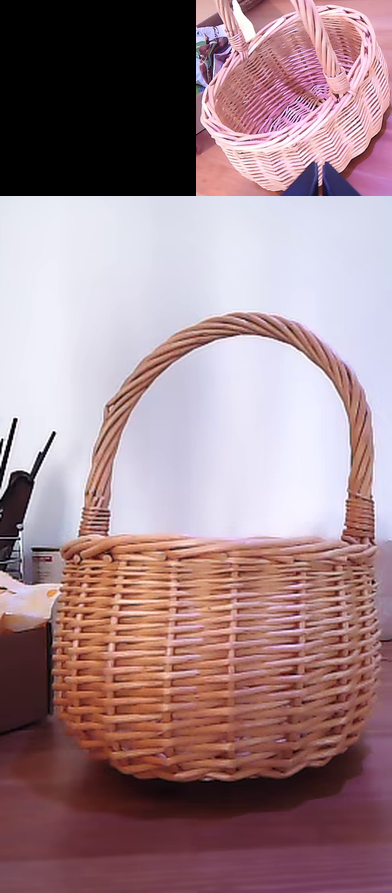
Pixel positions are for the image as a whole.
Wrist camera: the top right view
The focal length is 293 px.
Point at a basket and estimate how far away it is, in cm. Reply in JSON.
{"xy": [363, 76], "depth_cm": 28.5}
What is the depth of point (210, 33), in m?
0.48
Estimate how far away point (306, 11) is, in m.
0.21
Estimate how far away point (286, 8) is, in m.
0.62
